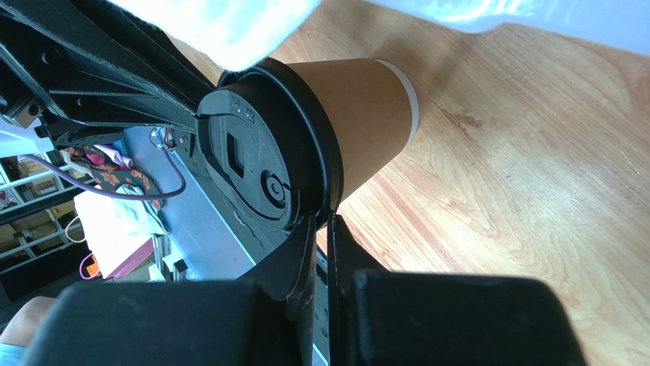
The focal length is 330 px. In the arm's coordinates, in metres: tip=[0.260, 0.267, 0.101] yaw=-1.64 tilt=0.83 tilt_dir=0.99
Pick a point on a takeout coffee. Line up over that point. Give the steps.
Takeout coffee: pixel (359, 114)
Going straight down, the gripper lands at: (420, 156)
Error right in the picture ≈ -0.001 m
Error up in the picture ≈ 0.043 m
Picture right, in the arm's axes = (cos(yaw), sin(yaw)) = (cos(-1.64), sin(-1.64)) = (-0.069, -0.998)
Picture up, in the arm's axes = (-sin(yaw), cos(yaw)) = (0.998, -0.069)
Move = error right × picture right + error up × picture up = -0.001 × (-0.069, -0.998) + 0.043 × (0.998, -0.069) = (0.043, -0.002) m
New position = tip + move = (0.260, 0.267) + (0.043, -0.002) = (0.303, 0.265) m
Distance to move = √(0.043² + (-0.002)²) = 0.043 m
Already lined up (within 0.02 m)? 0.043 ≥ 0.02, so no
